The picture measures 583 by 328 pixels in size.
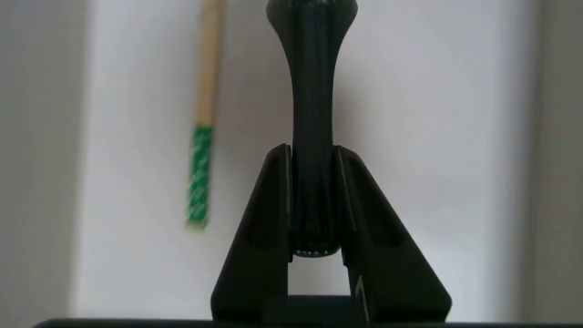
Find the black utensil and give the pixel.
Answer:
(311, 74)

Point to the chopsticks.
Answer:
(202,137)

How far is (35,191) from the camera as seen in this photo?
179 millimetres

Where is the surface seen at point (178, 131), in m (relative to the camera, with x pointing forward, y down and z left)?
(0.208, -0.022, 0.079)

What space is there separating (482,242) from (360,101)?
5.16 inches

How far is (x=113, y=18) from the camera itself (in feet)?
0.67

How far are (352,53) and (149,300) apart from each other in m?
0.23

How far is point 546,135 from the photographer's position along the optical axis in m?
0.20

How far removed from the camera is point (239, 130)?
20.7 cm

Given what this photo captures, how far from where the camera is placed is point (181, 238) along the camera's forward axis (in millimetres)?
212

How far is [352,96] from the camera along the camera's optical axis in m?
0.20

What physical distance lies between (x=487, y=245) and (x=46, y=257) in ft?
0.97

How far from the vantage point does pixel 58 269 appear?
200mm

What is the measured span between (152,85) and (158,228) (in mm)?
101

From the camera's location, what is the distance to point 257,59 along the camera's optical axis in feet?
0.67

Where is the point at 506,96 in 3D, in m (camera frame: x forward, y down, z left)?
(0.203, -0.046, -0.148)
